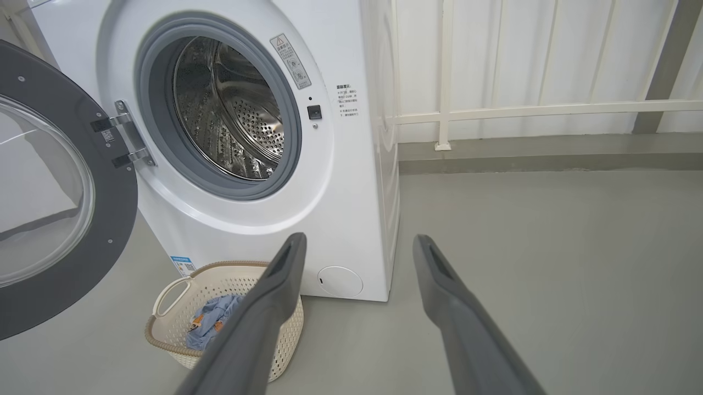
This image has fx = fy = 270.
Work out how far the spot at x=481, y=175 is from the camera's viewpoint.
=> Around 113.1cm.
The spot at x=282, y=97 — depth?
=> Around 44.7cm.
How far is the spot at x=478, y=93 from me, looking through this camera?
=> Around 118.1cm.
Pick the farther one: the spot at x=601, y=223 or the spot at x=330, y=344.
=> The spot at x=601, y=223.
